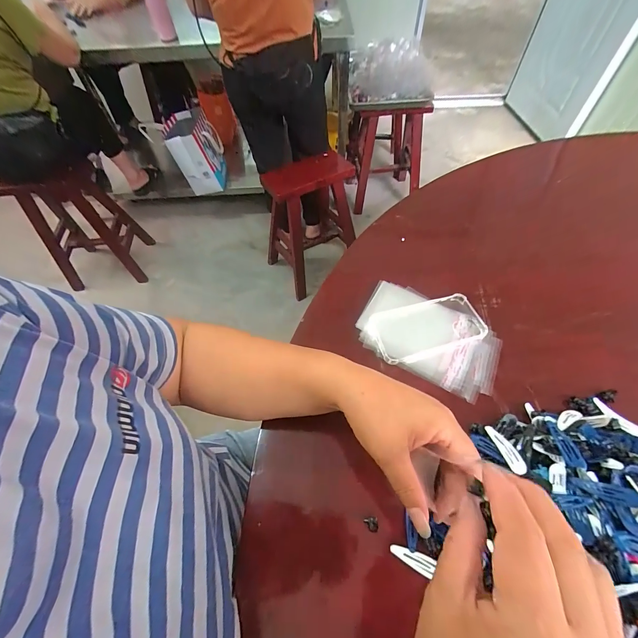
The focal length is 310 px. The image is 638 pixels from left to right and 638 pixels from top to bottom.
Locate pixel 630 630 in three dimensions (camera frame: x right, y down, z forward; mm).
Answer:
(224, 224, 224)

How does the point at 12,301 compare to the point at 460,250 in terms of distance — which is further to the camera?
the point at 460,250

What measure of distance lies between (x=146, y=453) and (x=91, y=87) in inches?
98.90

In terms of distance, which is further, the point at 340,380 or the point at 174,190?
the point at 174,190

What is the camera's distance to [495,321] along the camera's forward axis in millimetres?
393

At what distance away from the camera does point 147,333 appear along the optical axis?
302 millimetres

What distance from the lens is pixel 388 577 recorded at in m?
0.338

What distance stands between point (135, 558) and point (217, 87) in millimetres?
2032

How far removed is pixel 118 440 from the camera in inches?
8.01

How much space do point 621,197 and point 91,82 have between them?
2501 mm

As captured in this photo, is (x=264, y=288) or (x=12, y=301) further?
(x=264, y=288)

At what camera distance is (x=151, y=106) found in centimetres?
223.2

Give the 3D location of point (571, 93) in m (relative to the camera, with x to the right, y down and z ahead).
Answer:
(1.557, -1.390, 1.917)

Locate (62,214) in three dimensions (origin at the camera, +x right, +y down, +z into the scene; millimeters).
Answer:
(-1153, -472, 1399)

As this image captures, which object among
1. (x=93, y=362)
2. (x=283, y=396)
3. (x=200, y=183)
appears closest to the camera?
(x=93, y=362)

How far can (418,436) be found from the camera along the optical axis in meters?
0.236

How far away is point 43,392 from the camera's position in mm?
183

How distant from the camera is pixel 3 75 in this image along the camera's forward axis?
0.946 m

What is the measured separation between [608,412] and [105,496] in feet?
1.438

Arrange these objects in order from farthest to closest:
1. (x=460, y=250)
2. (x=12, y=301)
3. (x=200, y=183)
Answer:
(x=200, y=183), (x=460, y=250), (x=12, y=301)

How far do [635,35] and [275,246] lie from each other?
79.25 inches

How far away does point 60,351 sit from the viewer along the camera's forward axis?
0.679 ft

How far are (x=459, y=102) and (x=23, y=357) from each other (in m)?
2.832
